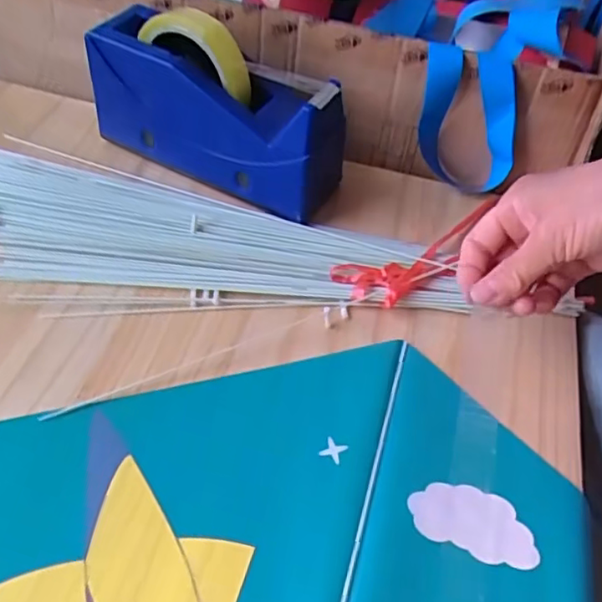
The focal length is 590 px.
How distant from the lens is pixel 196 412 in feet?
1.179

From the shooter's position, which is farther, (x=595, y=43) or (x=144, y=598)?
(x=595, y=43)

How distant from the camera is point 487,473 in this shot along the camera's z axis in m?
0.349

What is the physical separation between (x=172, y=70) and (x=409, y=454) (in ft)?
1.039

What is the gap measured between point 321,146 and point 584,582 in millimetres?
314

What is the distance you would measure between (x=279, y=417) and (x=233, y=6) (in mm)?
347

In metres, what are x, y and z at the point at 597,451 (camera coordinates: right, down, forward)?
(0.200, 0.101, 0.403)

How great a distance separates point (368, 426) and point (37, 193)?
1.035 ft

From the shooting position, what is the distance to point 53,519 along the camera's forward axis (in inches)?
12.46

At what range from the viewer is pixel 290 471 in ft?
1.128

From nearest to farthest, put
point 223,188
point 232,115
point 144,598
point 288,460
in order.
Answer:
point 144,598 < point 288,460 < point 232,115 < point 223,188

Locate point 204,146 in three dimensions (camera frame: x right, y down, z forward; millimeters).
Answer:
(-76, -121, 463)

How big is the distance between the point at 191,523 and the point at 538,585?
0.607ft

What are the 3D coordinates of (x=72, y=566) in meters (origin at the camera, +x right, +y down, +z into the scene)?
(-0.117, 0.135, 0.302)

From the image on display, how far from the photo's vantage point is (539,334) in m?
0.420

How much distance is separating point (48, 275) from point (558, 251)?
13.11 inches

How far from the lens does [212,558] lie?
0.309 metres

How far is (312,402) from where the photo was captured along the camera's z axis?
0.367 m

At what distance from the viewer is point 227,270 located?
0.430 meters

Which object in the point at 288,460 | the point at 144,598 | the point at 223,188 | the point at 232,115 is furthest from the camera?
the point at 223,188

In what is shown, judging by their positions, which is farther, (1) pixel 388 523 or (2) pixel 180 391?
(2) pixel 180 391

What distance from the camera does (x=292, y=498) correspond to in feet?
1.094
